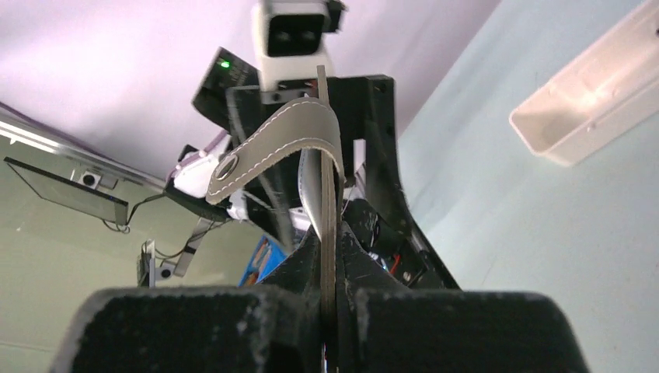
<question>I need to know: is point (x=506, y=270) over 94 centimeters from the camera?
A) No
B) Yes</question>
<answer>A</answer>
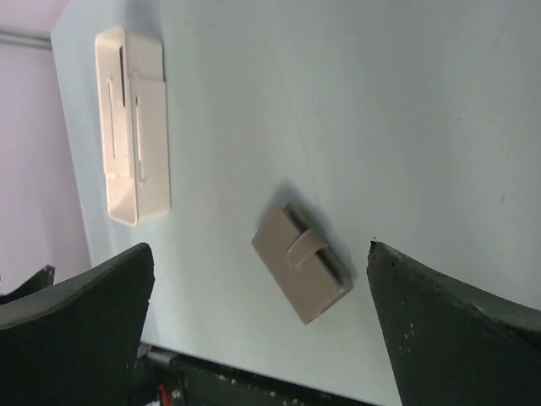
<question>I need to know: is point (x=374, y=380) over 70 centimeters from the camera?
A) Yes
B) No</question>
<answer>B</answer>
